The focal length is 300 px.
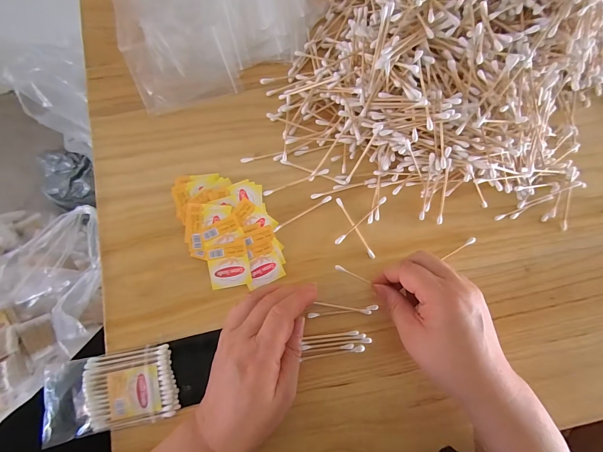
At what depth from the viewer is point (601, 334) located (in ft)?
1.086

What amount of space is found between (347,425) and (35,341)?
0.624m

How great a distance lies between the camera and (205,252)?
29.6 centimetres

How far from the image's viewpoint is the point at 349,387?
293 millimetres

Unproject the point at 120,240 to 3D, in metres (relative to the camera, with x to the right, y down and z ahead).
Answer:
(-0.176, 0.014, 0.295)

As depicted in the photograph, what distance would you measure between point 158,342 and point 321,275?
0.550 ft

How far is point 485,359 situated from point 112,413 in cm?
30.9

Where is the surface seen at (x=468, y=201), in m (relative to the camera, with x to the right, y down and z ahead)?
(0.186, -0.027, 0.338)

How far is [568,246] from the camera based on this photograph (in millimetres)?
338

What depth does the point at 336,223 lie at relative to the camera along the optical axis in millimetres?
317

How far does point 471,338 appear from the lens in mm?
228

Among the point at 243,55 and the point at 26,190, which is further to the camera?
the point at 26,190

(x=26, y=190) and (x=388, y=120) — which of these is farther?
(x=26, y=190)

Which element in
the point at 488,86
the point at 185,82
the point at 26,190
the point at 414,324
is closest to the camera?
the point at 414,324

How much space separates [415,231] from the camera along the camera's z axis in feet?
1.071

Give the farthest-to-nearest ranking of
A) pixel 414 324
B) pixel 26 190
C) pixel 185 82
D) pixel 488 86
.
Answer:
pixel 26 190 > pixel 185 82 > pixel 488 86 > pixel 414 324

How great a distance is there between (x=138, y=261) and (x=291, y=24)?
11.41 inches

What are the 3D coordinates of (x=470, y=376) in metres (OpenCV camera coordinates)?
(0.126, 0.113, 0.227)

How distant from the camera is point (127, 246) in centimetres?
29.5

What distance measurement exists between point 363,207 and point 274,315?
149 mm

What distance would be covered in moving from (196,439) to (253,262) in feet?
0.485

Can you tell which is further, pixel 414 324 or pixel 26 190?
pixel 26 190

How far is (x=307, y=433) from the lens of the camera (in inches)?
11.04
